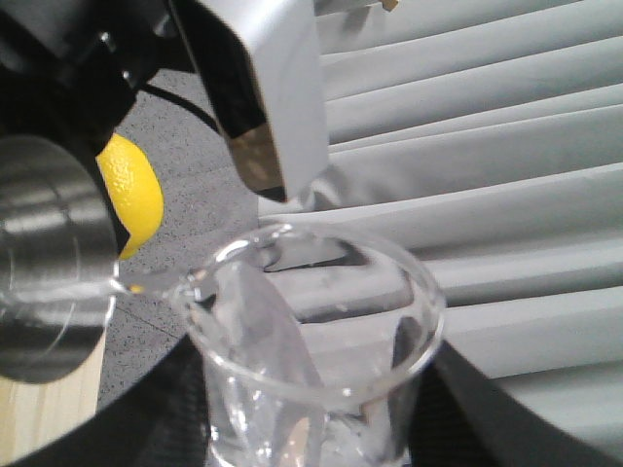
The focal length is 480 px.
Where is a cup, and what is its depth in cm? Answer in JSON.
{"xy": [314, 320], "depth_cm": 14.1}
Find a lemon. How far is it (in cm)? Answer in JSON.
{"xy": [132, 185], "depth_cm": 30.7}
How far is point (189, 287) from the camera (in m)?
0.095
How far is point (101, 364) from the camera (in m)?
0.336
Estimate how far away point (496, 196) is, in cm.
64.2
